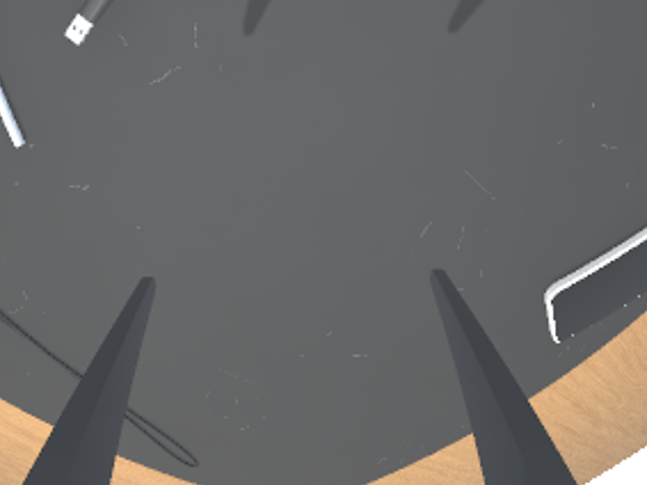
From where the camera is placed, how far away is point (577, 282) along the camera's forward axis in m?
0.275

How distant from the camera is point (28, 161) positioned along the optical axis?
0.631 ft

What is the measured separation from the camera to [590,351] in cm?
35.1

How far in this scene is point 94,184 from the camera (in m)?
0.205

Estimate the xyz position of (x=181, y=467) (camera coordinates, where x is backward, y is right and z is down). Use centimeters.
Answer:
(-41.5, -14.1, 24.2)

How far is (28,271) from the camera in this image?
237 mm

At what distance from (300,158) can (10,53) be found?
15.1cm

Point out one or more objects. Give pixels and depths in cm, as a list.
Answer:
- phone (622, 273): 27.9 cm

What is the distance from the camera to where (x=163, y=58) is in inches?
6.71

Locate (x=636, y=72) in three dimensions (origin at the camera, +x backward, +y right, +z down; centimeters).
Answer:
(-19.3, 17.7, -8.5)

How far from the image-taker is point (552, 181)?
231mm

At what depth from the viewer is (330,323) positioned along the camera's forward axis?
0.923 ft
